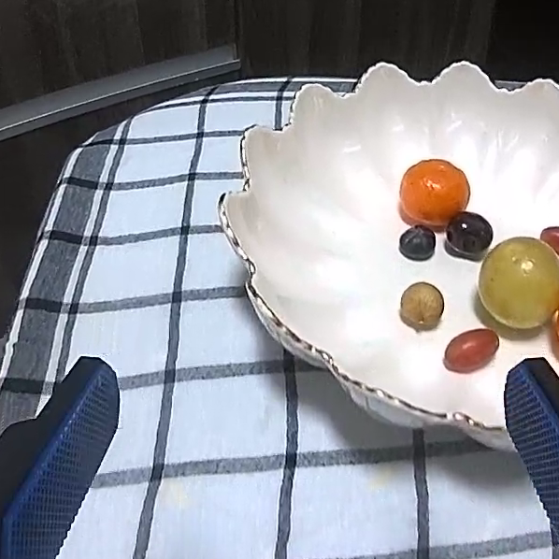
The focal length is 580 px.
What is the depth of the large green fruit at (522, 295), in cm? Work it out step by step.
Real size: about 4.8 cm
Endpoints: (522, 236), (522, 331)
Size in the image = 331 - 236 = 95 px
Depth = focal length * real size / size in the image = 580 * 4.8 / 95 = 29.3 cm
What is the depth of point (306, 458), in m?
0.25
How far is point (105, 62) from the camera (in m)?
0.60
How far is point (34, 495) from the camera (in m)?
0.07
